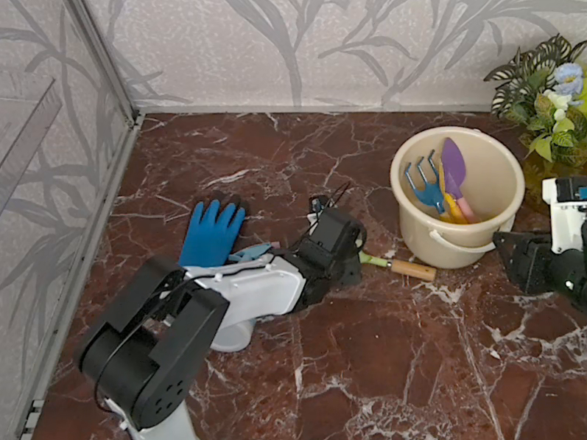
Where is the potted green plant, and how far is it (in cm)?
(575, 116), 92.2 cm
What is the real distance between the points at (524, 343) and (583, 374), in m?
0.10
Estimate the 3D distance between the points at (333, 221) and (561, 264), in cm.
29.8
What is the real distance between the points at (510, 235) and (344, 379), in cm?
37.0
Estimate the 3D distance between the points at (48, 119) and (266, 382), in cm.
51.4
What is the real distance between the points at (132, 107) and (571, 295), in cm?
102.6
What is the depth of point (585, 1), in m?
1.07
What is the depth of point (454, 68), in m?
1.19
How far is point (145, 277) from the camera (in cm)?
50.9
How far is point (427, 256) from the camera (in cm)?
97.4
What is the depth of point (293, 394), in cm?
84.1
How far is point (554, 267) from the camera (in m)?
0.64
